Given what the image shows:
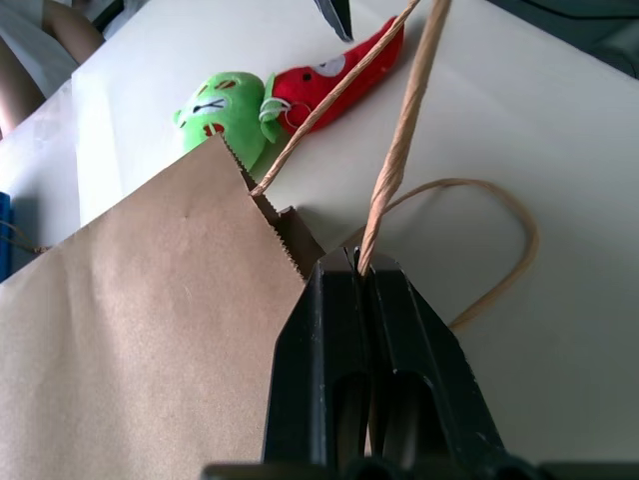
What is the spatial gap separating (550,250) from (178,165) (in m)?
0.157

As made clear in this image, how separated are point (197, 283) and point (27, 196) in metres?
0.437

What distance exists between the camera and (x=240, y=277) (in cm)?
12.1

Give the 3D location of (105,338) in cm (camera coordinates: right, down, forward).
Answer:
(-7.5, 3.5, 13.9)

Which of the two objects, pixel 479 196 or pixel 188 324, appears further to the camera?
pixel 479 196

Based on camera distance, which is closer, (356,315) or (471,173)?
(356,315)

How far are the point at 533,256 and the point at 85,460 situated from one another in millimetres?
180

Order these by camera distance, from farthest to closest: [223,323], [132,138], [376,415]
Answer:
[132,138] > [223,323] > [376,415]

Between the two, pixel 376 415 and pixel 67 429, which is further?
pixel 67 429

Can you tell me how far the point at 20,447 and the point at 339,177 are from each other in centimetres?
18.8

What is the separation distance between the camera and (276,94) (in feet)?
0.823

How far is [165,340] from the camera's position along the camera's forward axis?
12.6 centimetres

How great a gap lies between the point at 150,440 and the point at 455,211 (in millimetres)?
155

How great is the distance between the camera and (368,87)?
255 millimetres

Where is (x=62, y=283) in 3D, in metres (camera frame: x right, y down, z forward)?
(-0.107, 0.018, 0.164)

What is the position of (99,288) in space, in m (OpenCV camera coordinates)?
(-0.084, 0.019, 0.152)

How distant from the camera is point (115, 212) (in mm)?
170

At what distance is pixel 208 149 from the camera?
0.158m

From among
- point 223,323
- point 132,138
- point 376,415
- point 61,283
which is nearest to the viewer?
point 376,415

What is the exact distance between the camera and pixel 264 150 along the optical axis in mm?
281

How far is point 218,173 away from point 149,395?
0.079 meters

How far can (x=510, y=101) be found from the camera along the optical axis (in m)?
0.200

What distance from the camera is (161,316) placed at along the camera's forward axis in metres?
0.131
